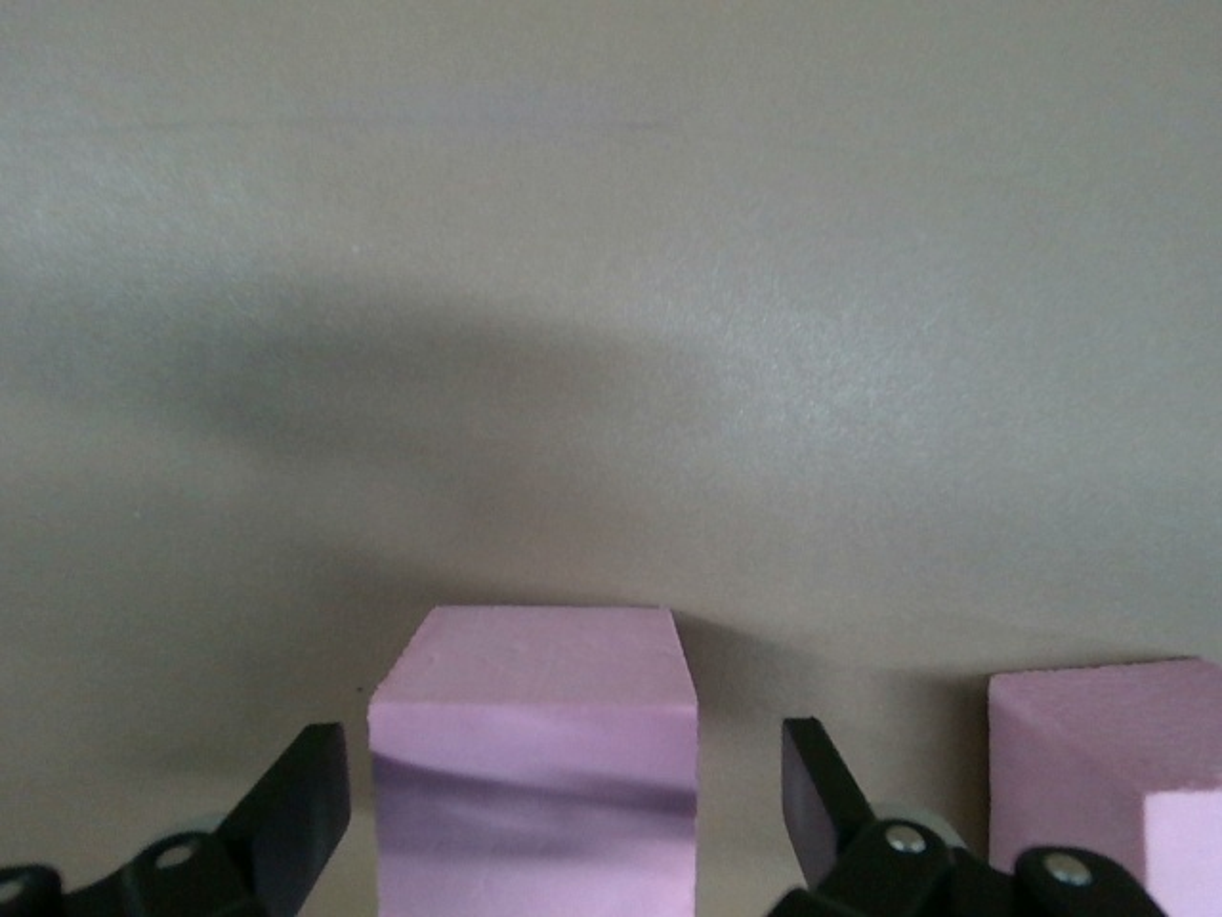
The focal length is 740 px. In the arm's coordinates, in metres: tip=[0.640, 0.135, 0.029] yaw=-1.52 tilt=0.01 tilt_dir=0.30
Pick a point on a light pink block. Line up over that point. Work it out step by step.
Light pink block: at (535, 755)
Where the gripper would land: (567, 730)
Gap right in the picture ≈ -0.005 m
Gap up in the picture ≈ 0.009 m (measured in the arm's xy plane; from this camera angle, the point appears below the landing spot)
Picture right, in the arm's axes = (cos(yaw), sin(yaw)) = (cos(-1.52), sin(-1.52)) = (0.051, -0.999)
Picture up, in the arm's axes = (-sin(yaw), cos(yaw)) = (0.999, 0.051)
Move = gap right * picture right + gap up * picture up = -0.005 * (0.051, -0.999) + 0.009 * (0.999, 0.051) = (0.009, 0.005) m
New position = tip + move = (0.640, 0.135) + (0.009, 0.005) = (0.649, 0.140) m
Distance to move = sqrt(0.009^2 + 0.005^2) = 0.010 m
Lined up to begin with (within 0.02 m)? 0.010 < 0.02, so yes
